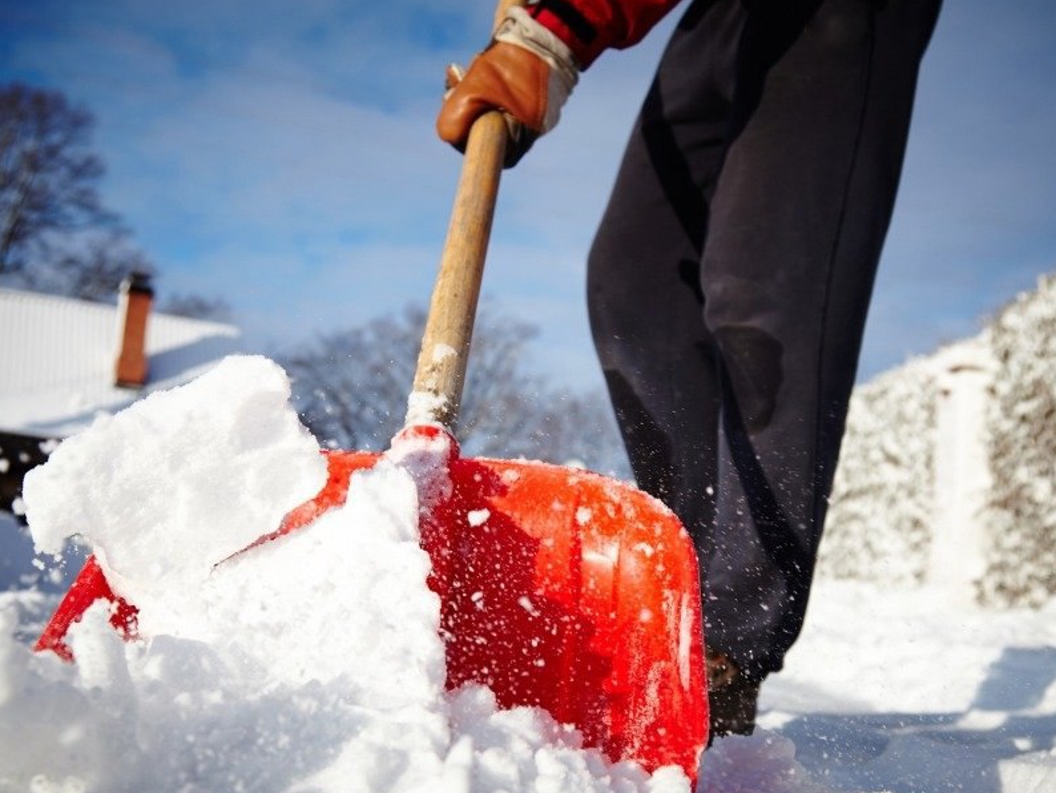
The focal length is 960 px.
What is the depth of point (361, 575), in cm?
63.9
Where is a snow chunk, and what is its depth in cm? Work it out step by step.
Position in the image: (178, 476)
Endpoints: (35, 536), (301, 425)
Apparent span = √((301 − 35)² + (536 − 425)²) = 288 px
Real span ≈ 20.1 cm
Distance from the camera = focal length × real span / apparent span = 960 × 20.1 / 288 = 67.0 cm
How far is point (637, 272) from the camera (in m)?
1.137
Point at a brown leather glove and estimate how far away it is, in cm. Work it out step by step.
Position in the image: (511, 84)
Endpoints: (446, 141), (560, 40)
Apparent span = √((560 − 446)² + (141 − 40)²) = 152 px
Real span ≈ 15.1 cm
Distance from the camera = focal length × real span / apparent span = 960 × 15.1 / 152 = 95.4 cm
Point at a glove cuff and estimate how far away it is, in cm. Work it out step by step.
Position in the image: (545, 53)
Endpoints: (514, 7), (567, 97)
Apparent span = √((567 − 514)² + (97 − 7)²) = 104 px
Real span ≈ 10.5 cm
Distance from the camera = focal length × real span / apparent span = 960 × 10.5 / 104 = 96.9 cm
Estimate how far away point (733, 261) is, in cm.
92.7
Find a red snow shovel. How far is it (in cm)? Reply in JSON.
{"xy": [526, 535], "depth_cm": 74.6}
